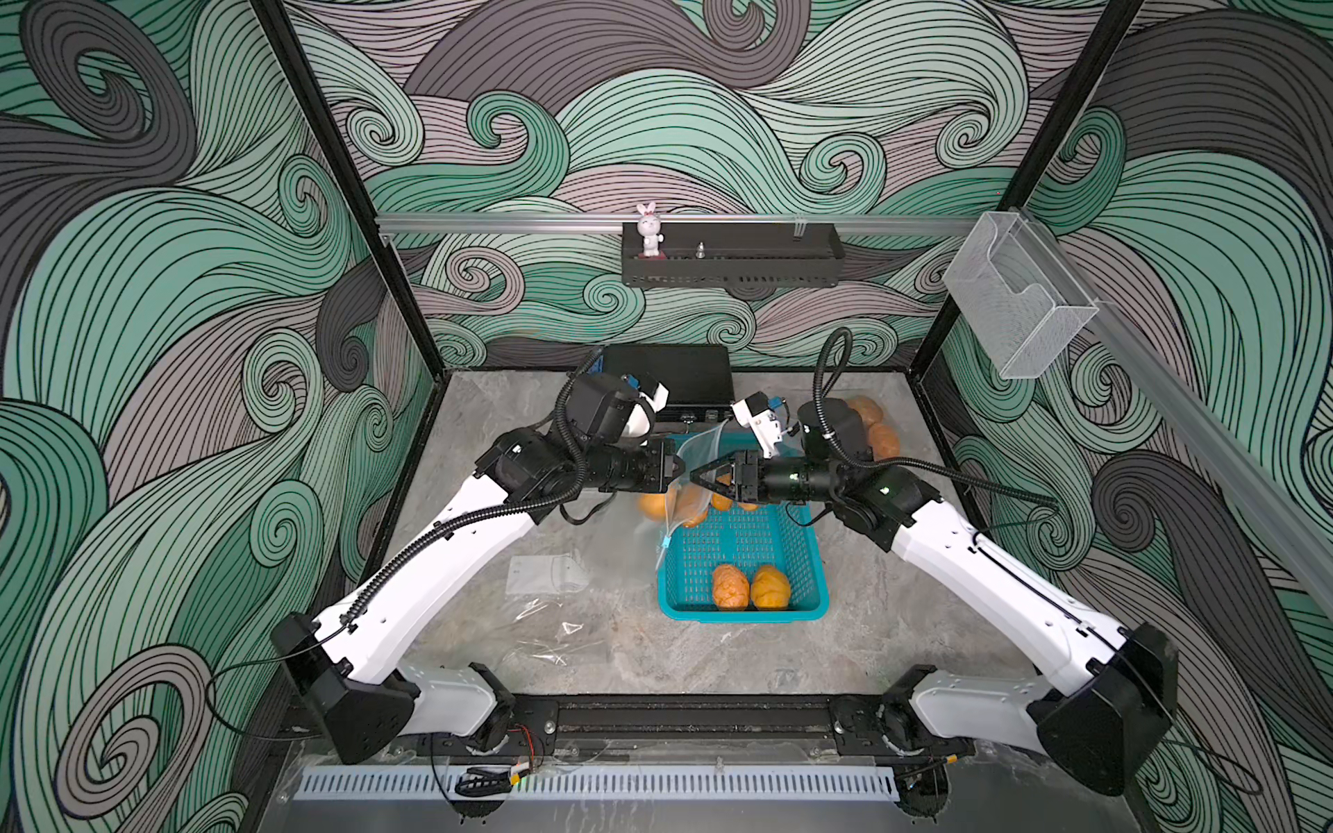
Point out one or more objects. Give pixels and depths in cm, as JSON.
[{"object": "white slotted cable duct", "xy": [473, 780], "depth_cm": 73.2}, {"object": "black base rail", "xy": [532, 718], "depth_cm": 76.1}, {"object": "white pink bunny figurine", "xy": [648, 224], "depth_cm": 90.5}]
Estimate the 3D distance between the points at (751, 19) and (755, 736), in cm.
106.3
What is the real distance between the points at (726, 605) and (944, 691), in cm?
32.0
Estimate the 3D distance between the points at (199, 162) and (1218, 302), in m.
1.256
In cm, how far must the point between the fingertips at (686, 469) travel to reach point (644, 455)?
10.7
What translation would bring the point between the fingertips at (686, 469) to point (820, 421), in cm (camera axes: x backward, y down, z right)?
13.8, -6.8, 13.7
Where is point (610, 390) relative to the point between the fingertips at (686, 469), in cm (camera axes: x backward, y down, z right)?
18.3, -10.0, -8.6
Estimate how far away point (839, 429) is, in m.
0.547
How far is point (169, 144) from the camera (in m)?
0.585
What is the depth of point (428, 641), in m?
0.835
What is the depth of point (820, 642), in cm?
83.3
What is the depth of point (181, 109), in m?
0.601
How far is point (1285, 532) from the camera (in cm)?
52.0
